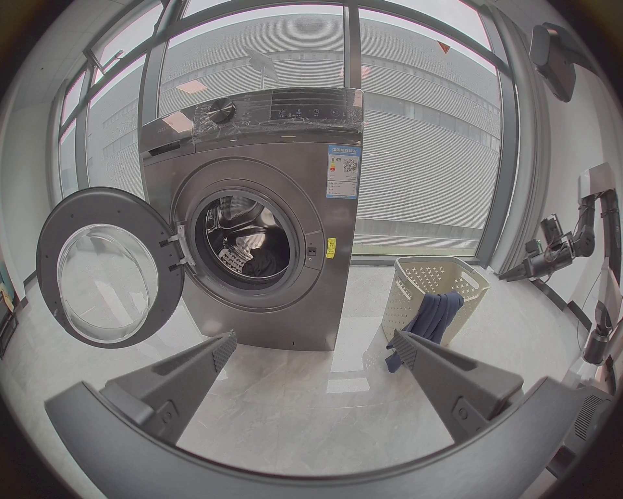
Check which of the dark blue garment at (434, 315) and the grey washing machine at (260, 170) is farther from the camera.
the dark blue garment
Tell me the distance between the camera and the drum at (250, 244). In inches, please.
28.9 inches
The surface at (421, 202) or the surface at (351, 356), farther from camera?
the surface at (421, 202)
How far into the scene is the surface at (395, 208), counting from the camera? In inches, please.
44.2 inches
So is the surface at (289, 331) further from the camera than 17 inches, would you say?
yes
I'd like the distance from the camera to the surface at (204, 282). In inches, please.
19.5 inches
